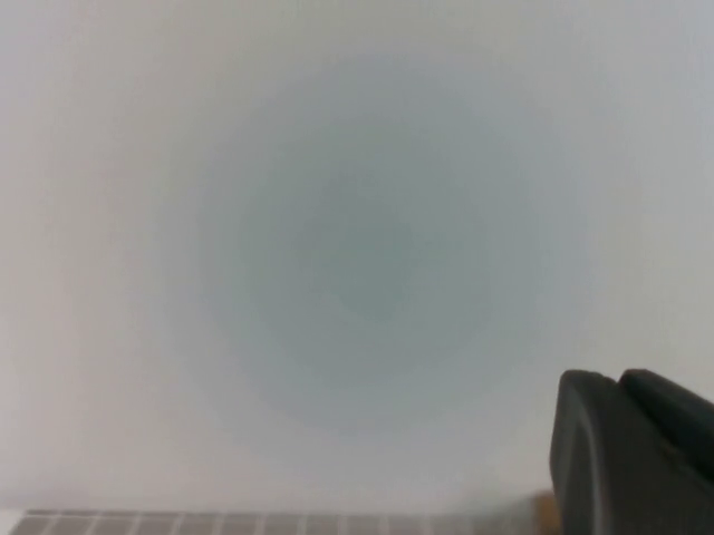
viewer distance to point <173, 214> - 60.6 cm
point <462, 256> camera range - 62.1 cm
point <623, 124> observed depth - 58.4 cm
camera range to point <464, 97> - 57.5 cm
